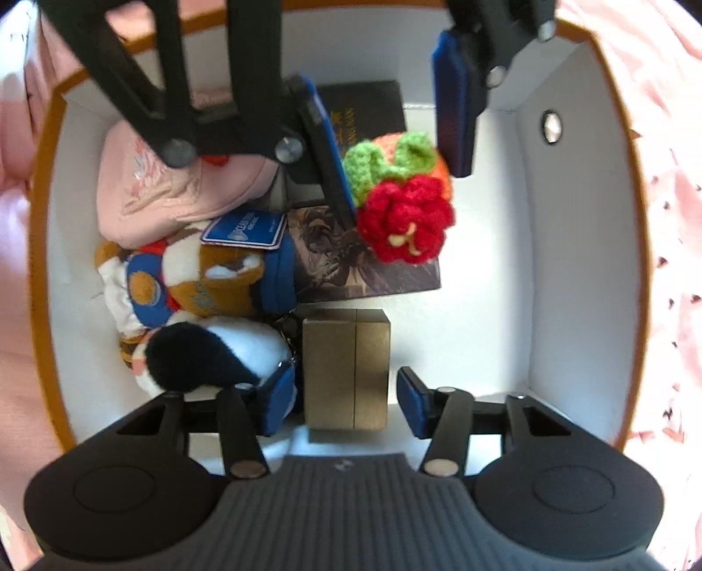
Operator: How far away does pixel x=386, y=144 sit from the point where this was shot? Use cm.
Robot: 11.0
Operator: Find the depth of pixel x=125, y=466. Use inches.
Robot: 1.9
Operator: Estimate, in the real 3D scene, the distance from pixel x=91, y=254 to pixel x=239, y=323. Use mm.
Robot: 112
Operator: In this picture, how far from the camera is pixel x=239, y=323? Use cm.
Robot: 16.6
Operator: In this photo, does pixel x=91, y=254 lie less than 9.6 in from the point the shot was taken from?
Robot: yep
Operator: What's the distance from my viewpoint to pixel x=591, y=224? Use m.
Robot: 0.134
